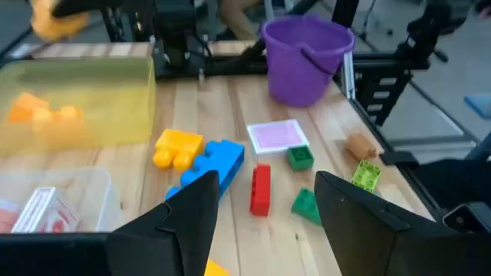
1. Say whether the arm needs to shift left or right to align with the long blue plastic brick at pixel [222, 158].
Left for the long blue plastic brick at pixel [222, 158].
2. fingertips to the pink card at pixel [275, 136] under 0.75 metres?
yes
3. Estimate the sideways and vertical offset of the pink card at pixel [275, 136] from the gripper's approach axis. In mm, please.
In the gripper's own frame, pointing the fingers straight at the pink card at pixel [275, 136] calls for a shift of 35 millimetres right and 81 millimetres down.
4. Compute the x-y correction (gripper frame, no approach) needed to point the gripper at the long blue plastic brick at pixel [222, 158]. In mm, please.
To center the long blue plastic brick at pixel [222, 158] on the tool axis, the gripper moves 46 millimetres left and 92 millimetres down.
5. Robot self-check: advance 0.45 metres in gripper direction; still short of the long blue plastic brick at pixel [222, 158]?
no
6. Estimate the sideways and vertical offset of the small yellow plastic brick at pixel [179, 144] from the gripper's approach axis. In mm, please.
To line the gripper up with the small yellow plastic brick at pixel [179, 144] in its own frame, it should move 113 millimetres left and 80 millimetres down.
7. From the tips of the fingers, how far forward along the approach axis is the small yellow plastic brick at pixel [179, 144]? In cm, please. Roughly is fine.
About 26 centimetres.
